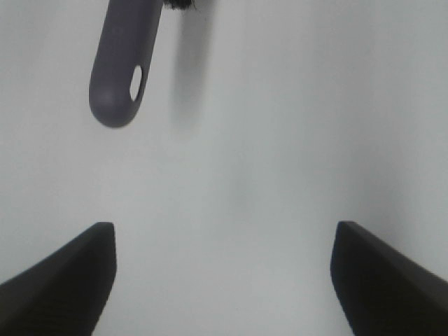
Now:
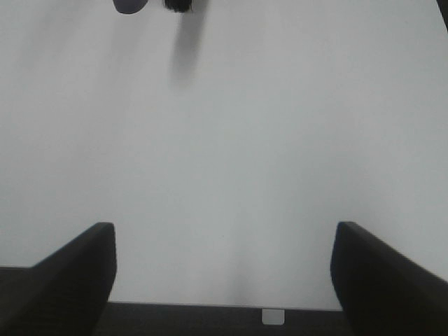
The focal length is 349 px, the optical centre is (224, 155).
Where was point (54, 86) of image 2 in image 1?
[32, 135]
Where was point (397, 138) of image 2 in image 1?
[432, 194]
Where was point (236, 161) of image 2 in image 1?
[251, 228]
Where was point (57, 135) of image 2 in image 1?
[47, 202]
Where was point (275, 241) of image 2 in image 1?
[288, 317]
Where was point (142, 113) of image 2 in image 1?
[142, 169]
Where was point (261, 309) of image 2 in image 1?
out of view
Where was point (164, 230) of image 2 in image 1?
[176, 309]
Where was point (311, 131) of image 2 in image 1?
[336, 187]
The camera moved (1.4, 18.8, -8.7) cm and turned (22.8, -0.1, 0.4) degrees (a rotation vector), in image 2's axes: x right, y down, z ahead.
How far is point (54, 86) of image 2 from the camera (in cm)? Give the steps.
Match in image 1: (32, 135)
Lens distortion: small
Without the rotation = (32, 135) rotated by (-22.8, 0.1, -0.4) degrees = (22, 280)
Parallax in y = 280 − 86 = 194 px
Pixels from centre = 280 − 155 = 125 px
Depth = (focal length × move down − pixels from centre × move ahead) / parallax = (349 × 18.8 − 125 × (-8.7)) / 194 = (6561.2 − (-1087.5)) / 194 = 7648.7 / 194 = 39.4 cm
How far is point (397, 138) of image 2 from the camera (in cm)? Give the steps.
Match in image 1: (432, 194)
Lens distortion: small
Without the rotation = (432, 194) rotated by (-22.8, 0.1, -0.4) degrees = (462, 348)
Parallax in y = 348 − 138 = 210 px
Pixels from centre = 348 − 155 = 193 px
Depth = (focal length × move down − pixels from centre × move ahead) / parallax = (349 × 18.8 − 193 × (-8.7)) / 210 = (6561.2 − (-1679.1)) / 210 = 8240.3 / 210 = 39.2 cm
